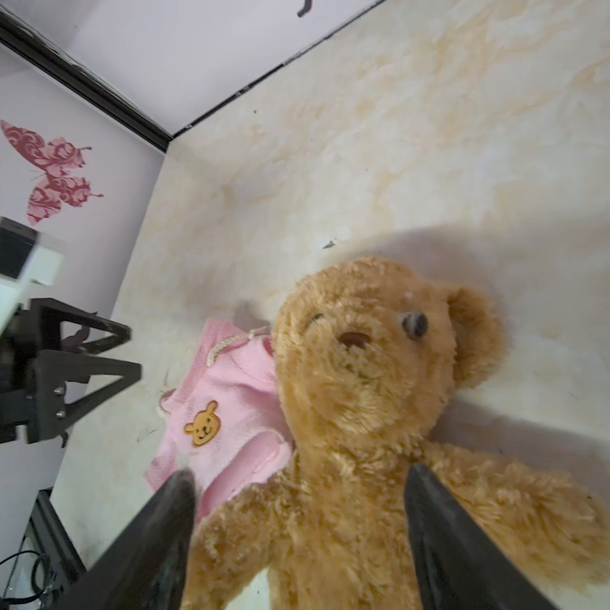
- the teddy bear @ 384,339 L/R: right
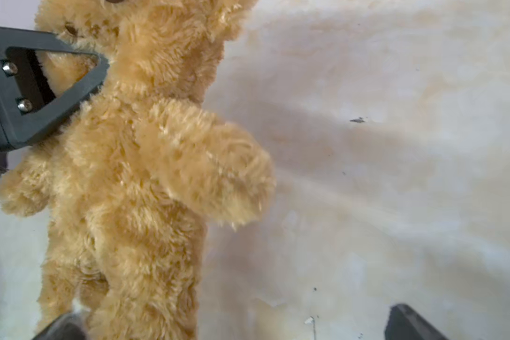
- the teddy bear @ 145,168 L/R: left
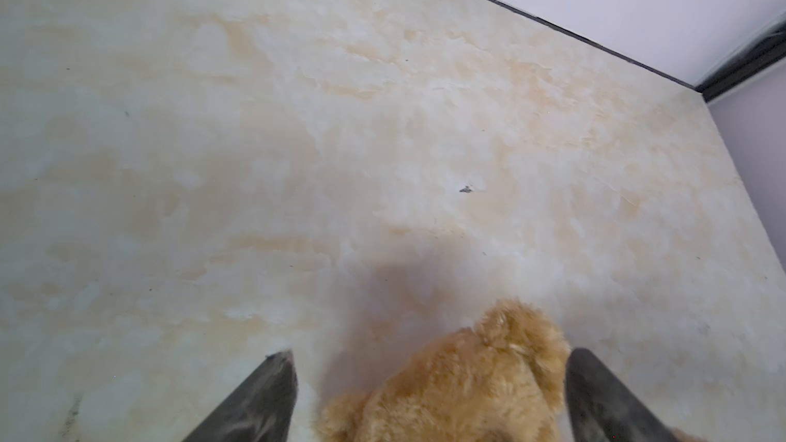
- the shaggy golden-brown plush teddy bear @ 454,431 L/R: right
